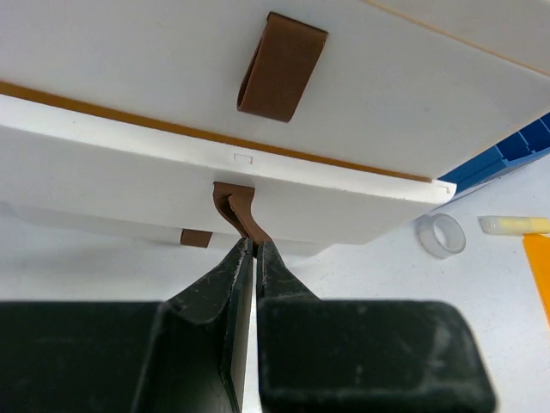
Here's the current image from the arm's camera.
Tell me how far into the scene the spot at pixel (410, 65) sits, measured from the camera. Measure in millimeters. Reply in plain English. As far as I can tell, the spot at pixel (410, 65) is 121 mm from the camera.
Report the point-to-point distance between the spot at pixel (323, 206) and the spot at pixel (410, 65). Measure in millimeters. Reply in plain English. From the spot at pixel (323, 206) to the spot at pixel (410, 65) it is 85 mm.
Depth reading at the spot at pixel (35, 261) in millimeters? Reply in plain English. Along the camera's viewing axis, the spot at pixel (35, 261) is 239 mm out.
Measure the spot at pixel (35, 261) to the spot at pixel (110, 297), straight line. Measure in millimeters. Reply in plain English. The straight-line distance between the spot at pixel (35, 261) and the spot at pixel (110, 297) is 58 mm.
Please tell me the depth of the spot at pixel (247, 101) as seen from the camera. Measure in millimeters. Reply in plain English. The camera sees the spot at pixel (247, 101) at a depth of 122 mm.
